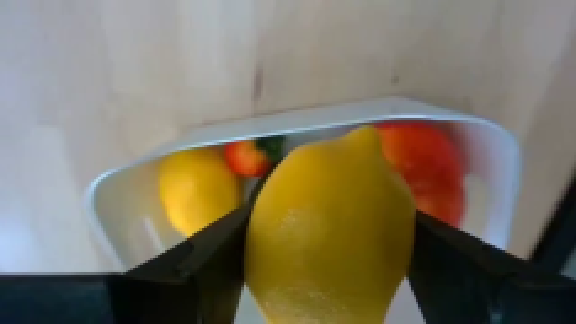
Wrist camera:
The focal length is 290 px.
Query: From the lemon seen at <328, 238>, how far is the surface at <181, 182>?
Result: The segment joining the lemon seen at <328, 238> and the surface at <181, 182> has a length of 11.3 cm.
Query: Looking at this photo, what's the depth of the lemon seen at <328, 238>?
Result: Relative to the camera, the lemon seen at <328, 238> sits at a depth of 7.7 cm.
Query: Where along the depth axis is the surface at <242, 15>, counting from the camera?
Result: Looking through the camera, the surface at <242, 15> is about 17.4 cm away.
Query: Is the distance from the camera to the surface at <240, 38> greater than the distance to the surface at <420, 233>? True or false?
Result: true
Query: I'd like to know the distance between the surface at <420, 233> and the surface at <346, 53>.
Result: The distance from the surface at <420, 233> to the surface at <346, 53> is 13.4 cm.
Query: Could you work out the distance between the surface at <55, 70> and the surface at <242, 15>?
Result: The surface at <55, 70> and the surface at <242, 15> are 13.1 cm apart.
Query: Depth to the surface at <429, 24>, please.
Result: Looking through the camera, the surface at <429, 24> is about 17.4 cm away.
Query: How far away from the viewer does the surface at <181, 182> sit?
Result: From the lens, the surface at <181, 182> is about 16.4 cm away.
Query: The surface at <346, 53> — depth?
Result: In this image, the depth of the surface at <346, 53> is roughly 18.2 cm.
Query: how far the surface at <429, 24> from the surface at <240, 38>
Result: The straight-line distance between the surface at <429, 24> and the surface at <240, 38> is 11.5 cm.
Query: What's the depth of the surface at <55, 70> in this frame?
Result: The scene depth at the surface at <55, 70> is 19.1 cm.
